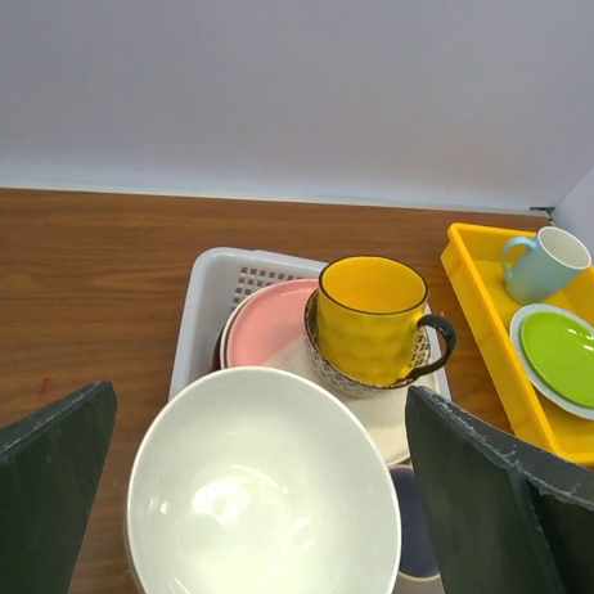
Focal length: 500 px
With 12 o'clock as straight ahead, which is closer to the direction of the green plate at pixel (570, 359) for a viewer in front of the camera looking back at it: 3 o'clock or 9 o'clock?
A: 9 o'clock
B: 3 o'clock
A
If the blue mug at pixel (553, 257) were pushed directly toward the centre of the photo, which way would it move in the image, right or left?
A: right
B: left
B
